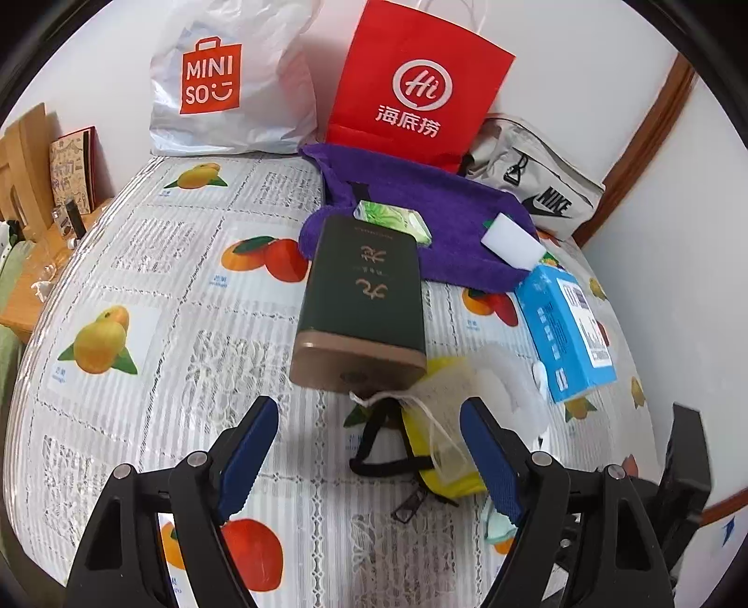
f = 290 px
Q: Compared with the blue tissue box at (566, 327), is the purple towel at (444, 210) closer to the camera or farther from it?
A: farther
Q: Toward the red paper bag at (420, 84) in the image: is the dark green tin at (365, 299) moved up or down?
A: up
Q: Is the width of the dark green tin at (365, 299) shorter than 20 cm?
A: yes
